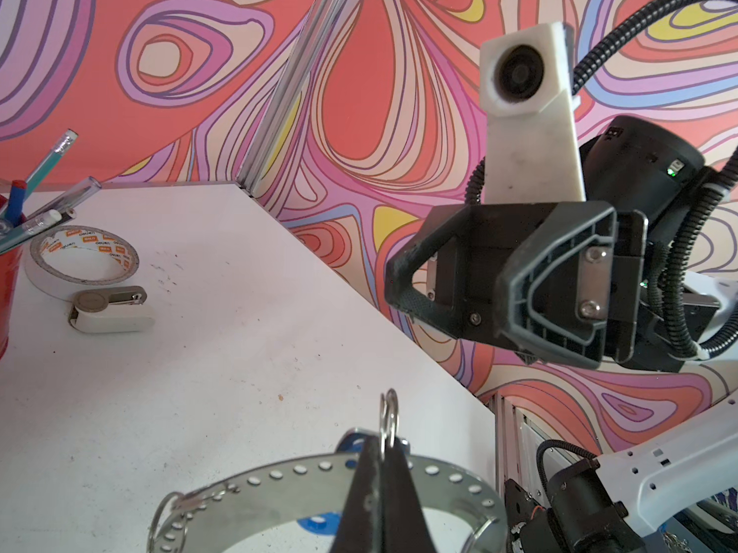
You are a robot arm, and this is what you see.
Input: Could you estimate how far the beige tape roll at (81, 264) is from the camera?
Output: around 15.1 in
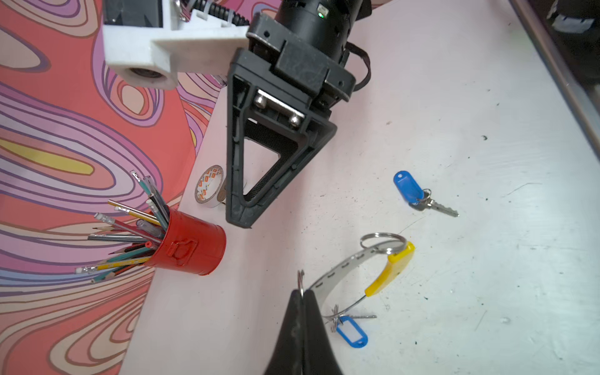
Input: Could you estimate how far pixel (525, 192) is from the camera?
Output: around 8.7 in
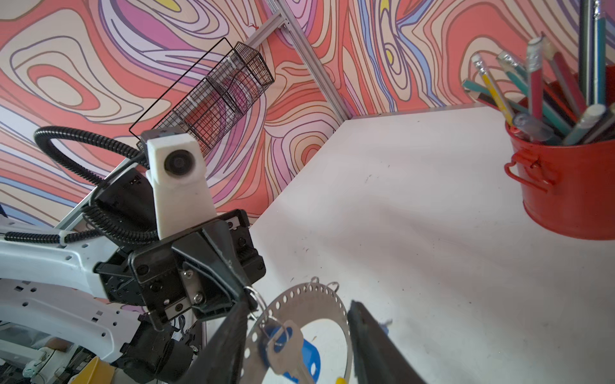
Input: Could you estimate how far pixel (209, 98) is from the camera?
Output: around 24.4 in
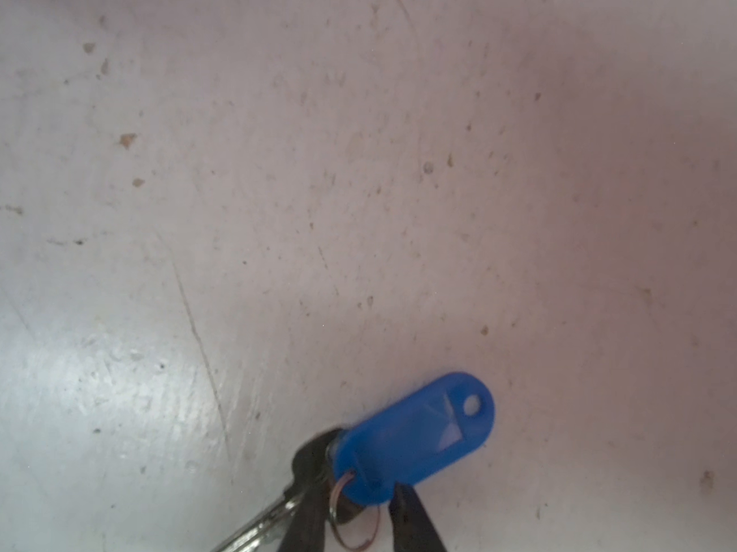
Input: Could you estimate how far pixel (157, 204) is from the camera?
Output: around 3.6 in
